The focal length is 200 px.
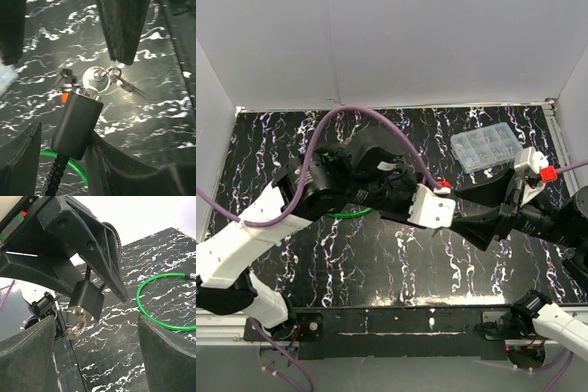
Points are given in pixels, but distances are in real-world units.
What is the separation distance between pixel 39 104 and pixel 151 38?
1.098 ft

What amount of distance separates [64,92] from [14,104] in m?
0.192

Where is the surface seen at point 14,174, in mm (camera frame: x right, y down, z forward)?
(-29, 27, 66)

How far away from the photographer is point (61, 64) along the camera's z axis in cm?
54.1

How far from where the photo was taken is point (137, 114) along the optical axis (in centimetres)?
48.2

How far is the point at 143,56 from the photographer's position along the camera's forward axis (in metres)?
0.478

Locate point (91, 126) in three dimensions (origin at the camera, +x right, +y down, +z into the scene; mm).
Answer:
(-3, 14, 97)

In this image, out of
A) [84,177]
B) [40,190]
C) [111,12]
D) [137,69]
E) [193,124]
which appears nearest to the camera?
[111,12]

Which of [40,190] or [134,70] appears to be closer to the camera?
[134,70]

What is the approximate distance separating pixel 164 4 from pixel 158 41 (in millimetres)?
80

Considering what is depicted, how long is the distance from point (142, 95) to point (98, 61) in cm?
13.5

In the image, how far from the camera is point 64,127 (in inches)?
3.72

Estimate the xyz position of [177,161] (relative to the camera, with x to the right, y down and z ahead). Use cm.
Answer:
(16.7, 13.7, 45.8)

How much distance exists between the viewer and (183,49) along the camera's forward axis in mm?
453

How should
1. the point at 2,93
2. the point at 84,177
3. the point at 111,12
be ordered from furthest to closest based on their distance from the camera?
1. the point at 2,93
2. the point at 84,177
3. the point at 111,12

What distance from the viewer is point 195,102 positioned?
0.448 metres

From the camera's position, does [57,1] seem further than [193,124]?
Yes

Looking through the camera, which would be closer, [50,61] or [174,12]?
[174,12]

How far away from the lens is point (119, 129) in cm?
49.6

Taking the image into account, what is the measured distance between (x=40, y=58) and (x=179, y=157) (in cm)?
42.7

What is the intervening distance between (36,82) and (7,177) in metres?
0.537

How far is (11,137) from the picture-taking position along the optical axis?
1.975 ft

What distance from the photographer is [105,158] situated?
85mm
